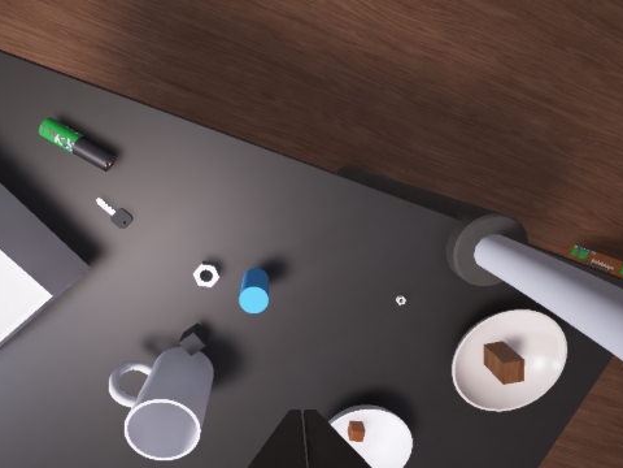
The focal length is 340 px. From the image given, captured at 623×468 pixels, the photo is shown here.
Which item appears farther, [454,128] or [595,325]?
[454,128]

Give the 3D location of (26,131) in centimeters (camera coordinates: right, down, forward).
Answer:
(-30.0, -10.7, 33.7)

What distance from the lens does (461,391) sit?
45.5 centimetres

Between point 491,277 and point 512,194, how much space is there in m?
0.94

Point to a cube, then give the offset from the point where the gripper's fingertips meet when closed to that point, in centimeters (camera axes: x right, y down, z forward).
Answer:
(356, 430), offset (6.2, 18.7, 31.9)

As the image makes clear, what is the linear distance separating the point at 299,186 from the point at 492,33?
1.04 metres

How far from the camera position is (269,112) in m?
1.05

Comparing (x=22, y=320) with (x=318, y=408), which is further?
(x=318, y=408)

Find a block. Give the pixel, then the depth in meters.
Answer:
(194,339), 0.398 meters

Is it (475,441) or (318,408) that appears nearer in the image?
(318,408)

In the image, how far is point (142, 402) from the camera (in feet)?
1.10

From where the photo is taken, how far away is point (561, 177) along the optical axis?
1.23m

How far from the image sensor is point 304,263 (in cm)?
41.5

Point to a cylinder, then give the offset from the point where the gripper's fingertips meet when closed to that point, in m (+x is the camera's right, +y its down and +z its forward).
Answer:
[255,290], offset (-0.056, -0.016, 0.212)

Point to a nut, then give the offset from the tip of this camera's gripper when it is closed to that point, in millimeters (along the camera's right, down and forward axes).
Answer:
(203, 278), offset (-125, -23, 252)

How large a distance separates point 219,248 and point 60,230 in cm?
18.0

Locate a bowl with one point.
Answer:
(380, 436)

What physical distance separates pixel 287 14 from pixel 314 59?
14.1cm

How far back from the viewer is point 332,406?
0.47m

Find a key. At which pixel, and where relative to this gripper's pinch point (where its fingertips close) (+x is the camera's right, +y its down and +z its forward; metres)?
[117, 215], offset (-0.214, -0.097, 0.223)

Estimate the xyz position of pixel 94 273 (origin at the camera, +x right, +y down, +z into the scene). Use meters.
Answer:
(-0.257, 0.047, 0.386)

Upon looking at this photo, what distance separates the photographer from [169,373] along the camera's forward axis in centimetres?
37.4

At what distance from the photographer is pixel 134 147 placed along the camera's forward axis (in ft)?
1.17
